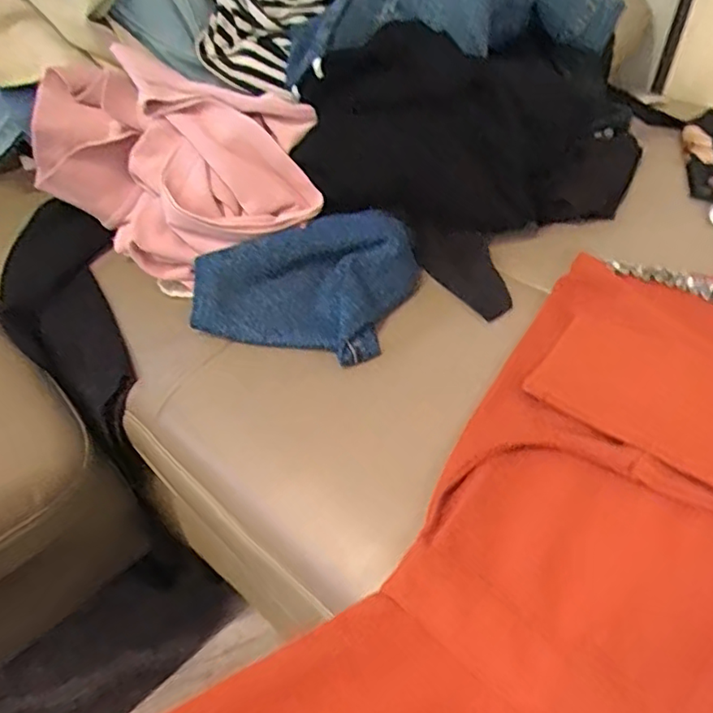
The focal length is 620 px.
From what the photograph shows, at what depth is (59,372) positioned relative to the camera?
0.859 meters

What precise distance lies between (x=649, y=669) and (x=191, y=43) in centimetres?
73.0

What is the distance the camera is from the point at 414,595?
36.3 centimetres

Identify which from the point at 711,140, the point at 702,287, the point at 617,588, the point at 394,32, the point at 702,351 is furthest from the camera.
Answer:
the point at 711,140

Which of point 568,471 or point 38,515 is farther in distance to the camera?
point 38,515

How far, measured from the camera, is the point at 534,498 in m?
0.414

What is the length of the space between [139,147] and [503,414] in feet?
1.363

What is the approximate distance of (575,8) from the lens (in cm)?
66.3

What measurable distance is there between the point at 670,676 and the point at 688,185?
1.762 feet

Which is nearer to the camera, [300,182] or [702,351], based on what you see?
[702,351]

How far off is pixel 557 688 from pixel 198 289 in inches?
15.89

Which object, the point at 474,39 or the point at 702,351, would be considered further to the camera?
the point at 474,39

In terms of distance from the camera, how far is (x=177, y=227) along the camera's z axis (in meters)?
0.562

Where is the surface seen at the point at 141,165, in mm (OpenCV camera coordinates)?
(-203, -180, 586)

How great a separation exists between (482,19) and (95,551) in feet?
2.439

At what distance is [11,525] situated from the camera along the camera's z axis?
0.500m

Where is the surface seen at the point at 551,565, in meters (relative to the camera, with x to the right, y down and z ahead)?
(0.120, 0.128, 0.381)

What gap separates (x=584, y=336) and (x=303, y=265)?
245 millimetres

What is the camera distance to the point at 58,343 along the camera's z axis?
0.798 m

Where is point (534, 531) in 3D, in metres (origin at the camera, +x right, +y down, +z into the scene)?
(0.114, 0.112, 0.397)

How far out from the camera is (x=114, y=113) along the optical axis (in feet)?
2.222

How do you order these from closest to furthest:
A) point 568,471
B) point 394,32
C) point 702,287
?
point 568,471
point 702,287
point 394,32

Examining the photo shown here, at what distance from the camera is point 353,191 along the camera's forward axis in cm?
59.5
